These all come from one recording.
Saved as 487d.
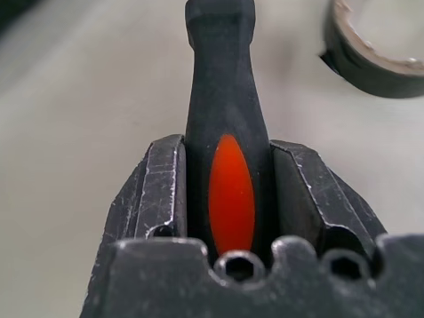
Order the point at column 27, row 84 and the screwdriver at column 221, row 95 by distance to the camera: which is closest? The screwdriver at column 221, row 95.
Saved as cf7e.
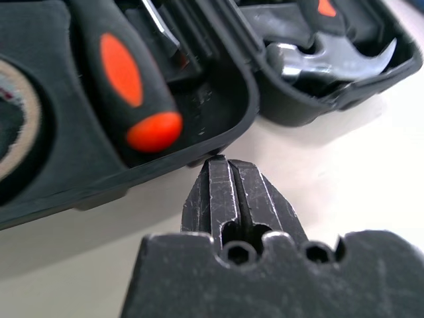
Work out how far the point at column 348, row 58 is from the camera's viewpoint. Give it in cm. 15.8 centimeters.
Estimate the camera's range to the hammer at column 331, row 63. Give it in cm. 15.2 centimeters.
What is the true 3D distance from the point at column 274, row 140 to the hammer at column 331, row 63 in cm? 5.6 centimeters.
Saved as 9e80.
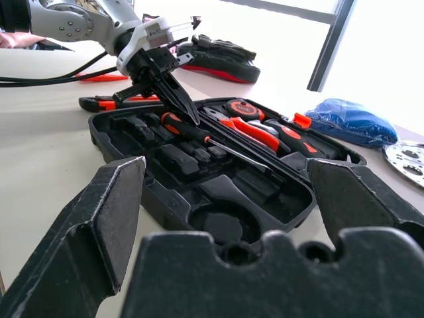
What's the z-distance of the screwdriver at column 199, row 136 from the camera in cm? 30.8 centimeters.
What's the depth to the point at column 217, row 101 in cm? 42.2 centimeters.
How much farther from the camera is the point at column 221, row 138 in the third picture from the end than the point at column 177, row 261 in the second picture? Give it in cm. 3.8 centimeters.
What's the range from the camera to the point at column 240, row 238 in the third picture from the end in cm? 8.1 centimeters.
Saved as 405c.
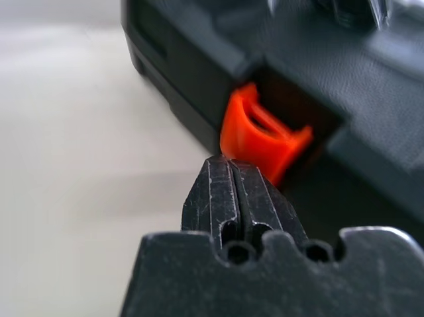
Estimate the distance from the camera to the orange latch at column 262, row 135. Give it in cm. 8.4 centimeters.
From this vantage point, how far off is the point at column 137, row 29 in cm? 13.2 centimeters.
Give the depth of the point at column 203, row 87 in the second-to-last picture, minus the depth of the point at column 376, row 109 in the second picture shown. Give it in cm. 41.1 centimeters.
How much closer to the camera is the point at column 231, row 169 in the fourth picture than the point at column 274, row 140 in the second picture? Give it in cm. 7.0 centimeters.
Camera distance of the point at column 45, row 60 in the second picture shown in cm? 10.5 centimeters.
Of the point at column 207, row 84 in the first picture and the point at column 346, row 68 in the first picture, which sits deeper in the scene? The point at column 346, row 68 in the first picture.
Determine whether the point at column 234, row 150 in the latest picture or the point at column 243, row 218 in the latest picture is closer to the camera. The point at column 243, row 218 in the latest picture.
